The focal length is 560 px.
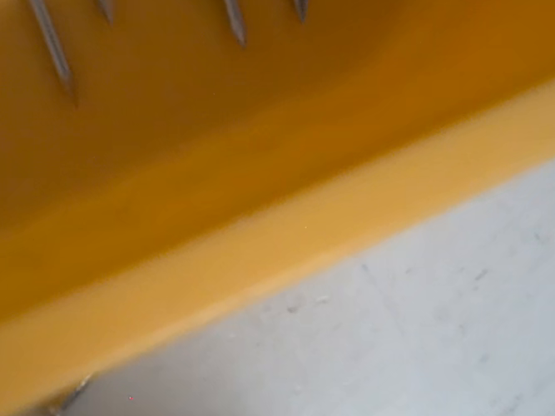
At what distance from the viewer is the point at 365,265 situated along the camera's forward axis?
0.121 meters

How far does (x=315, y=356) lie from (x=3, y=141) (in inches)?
2.79

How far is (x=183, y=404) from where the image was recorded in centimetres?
10.2

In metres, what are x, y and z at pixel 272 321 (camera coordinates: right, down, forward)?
(-0.002, 0.021, 0.111)

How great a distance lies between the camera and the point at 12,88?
9.3 centimetres

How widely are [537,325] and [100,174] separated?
0.097 meters

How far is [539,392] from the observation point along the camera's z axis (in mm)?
134

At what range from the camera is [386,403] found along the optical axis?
119 mm

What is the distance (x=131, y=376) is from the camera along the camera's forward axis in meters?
0.099

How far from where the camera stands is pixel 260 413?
0.355 feet

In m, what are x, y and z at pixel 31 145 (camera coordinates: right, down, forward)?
(-0.044, -0.011, 0.093)

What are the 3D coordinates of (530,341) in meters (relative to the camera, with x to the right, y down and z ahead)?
(0.051, 0.027, 0.134)

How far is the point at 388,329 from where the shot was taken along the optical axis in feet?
0.397

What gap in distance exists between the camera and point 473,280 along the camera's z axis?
13.0 cm

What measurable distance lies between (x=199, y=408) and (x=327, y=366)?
0.089 ft

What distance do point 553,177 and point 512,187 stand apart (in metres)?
0.011
